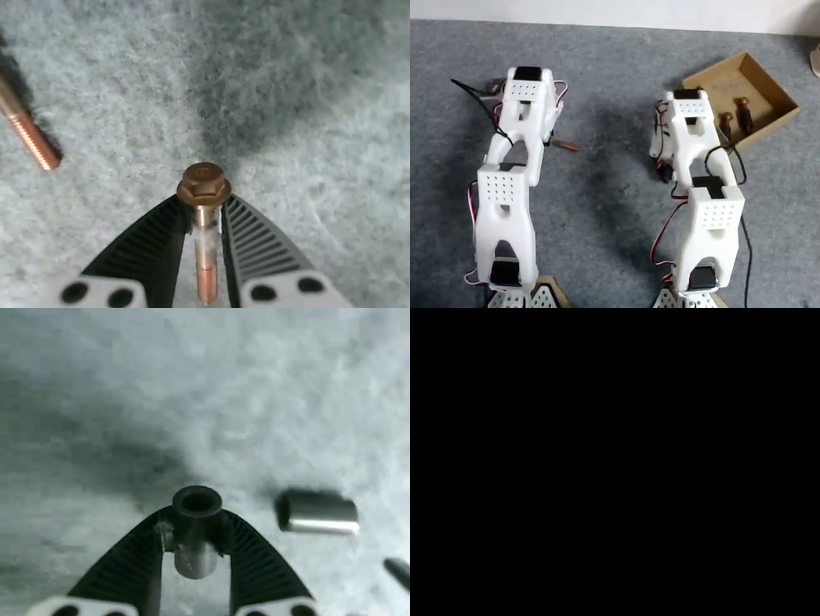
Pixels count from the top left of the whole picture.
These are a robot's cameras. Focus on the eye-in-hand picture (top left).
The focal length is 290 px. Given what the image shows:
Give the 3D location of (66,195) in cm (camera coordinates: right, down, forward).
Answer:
(-7.0, 2.1, 14.7)

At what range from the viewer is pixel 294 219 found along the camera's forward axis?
0.14m

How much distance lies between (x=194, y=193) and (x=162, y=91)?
0.04m

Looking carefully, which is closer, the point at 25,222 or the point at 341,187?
the point at 341,187

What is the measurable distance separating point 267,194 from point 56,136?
0.10 meters

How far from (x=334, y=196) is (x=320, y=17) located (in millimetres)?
77

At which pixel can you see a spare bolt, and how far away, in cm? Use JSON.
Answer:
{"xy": [29, 134], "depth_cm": 12.6}

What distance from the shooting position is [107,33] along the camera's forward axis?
0.11 m

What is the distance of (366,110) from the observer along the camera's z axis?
115 mm

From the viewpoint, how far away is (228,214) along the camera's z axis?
4.30 inches

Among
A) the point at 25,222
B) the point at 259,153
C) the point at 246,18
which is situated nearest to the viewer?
the point at 246,18

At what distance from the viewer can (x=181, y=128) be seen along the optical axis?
123 mm

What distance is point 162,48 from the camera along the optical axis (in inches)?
4.27

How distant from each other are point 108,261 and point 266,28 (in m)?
0.09

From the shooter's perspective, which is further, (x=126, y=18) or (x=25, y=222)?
(x=25, y=222)

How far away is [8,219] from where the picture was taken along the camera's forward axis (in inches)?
6.24

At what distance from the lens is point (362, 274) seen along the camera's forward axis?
0.15 meters

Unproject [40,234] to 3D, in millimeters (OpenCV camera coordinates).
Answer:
(-92, 46, 162)
